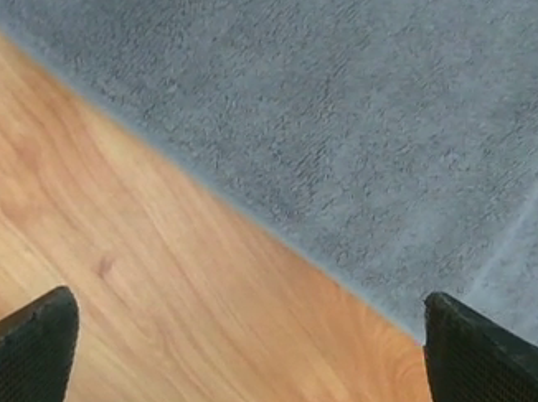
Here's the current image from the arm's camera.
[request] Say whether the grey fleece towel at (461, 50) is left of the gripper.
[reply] no
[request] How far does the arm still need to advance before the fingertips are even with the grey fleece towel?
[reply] The remaining forward travel before the fingers are even with the grey fleece towel is 5.1 inches.
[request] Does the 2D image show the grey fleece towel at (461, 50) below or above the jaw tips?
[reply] The grey fleece towel at (461, 50) appears above the jaw tips in the 2D image.
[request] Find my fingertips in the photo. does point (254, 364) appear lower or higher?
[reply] In the photo, point (254, 364) appears lower than the fingertips.
